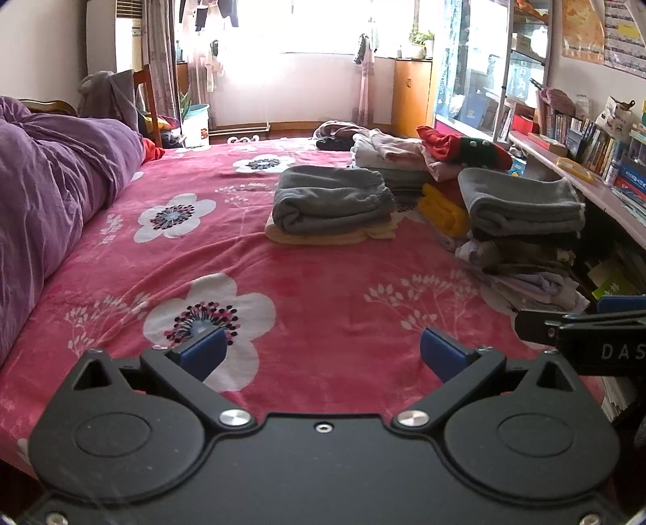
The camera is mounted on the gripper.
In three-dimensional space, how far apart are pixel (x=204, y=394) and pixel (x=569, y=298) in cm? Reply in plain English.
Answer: The segment joining pixel (x=204, y=394) and pixel (x=569, y=298) has a length of 53.3 cm.
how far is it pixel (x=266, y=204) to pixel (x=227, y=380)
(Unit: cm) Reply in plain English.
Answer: As the crow flies, pixel (x=266, y=204) to pixel (x=227, y=380) is 45.5 cm.
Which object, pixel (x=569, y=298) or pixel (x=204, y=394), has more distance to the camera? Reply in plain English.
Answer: Of the pair pixel (x=569, y=298) and pixel (x=204, y=394), the one farther out is pixel (x=569, y=298).
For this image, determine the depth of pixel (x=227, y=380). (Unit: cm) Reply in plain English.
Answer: The range from the camera to pixel (x=227, y=380) is 35.4 cm.
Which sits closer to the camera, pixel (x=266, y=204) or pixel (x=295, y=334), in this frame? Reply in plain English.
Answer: Out of pixel (x=266, y=204) and pixel (x=295, y=334), closest to the camera is pixel (x=295, y=334).
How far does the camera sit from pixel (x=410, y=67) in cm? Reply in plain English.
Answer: The distance between the lens and pixel (x=410, y=67) is 248.9 cm.
